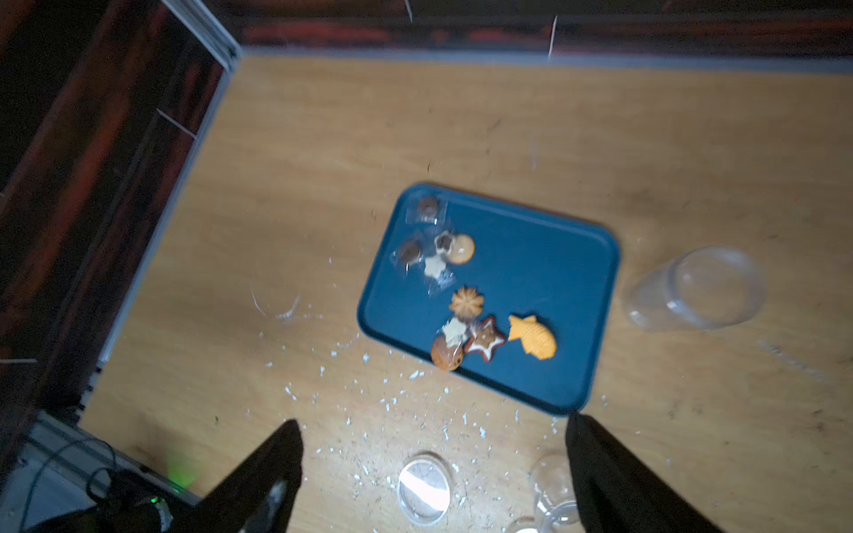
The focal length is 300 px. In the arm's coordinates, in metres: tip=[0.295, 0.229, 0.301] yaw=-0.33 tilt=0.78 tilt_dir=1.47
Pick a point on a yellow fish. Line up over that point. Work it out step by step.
Yellow fish: at (537, 339)
Spot straight below the gripper: (485, 379)
Offset right in the picture ≈ 0.063 m
Offset up in the picture ≈ 0.044 m
Picture right, in the arm's axes = (cos(yaw), sin(yaw)) = (cos(-0.33), sin(-0.33)) = (0.946, -0.324)
Picture up, in the arm's axes = (-sin(yaw), cos(yaw)) = (0.324, 0.946)
Move = offset right · picture right + offset up · picture up = 0.063 · (0.946, -0.324) + 0.044 · (0.324, 0.946) = (0.074, 0.021) m
Target = tip + move = (0.295, 0.229) + (0.074, 0.021) = (0.369, 0.250) m
Length of the move = √(0.074² + 0.021²) = 0.077 m
Lined up to begin with (within 0.02 m)? 0.077 ≥ 0.02, so no
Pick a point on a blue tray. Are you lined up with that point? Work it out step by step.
Blue tray: at (543, 267)
Spot straight below the gripper: (485, 379)
Offset right in the picture ≈ 0.080 m
Offset up in the picture ≈ 0.129 m
Picture right, in the arm's axes = (cos(yaw), sin(yaw)) = (cos(-0.33), sin(-0.33)) = (0.946, -0.324)
Picture up, in the arm's axes = (-sin(yaw), cos(yaw)) = (0.324, 0.946)
Move = offset right · picture right + offset up · picture up = 0.080 · (0.946, -0.324) + 0.129 · (0.324, 0.946) = (0.117, 0.096) m
Target = tip + move = (0.295, 0.229) + (0.117, 0.096) = (0.412, 0.325) m
Length of the move = √(0.117² + 0.096²) = 0.151 m
Lined up (within 0.02 m)? 0.151 ≥ 0.02, so no
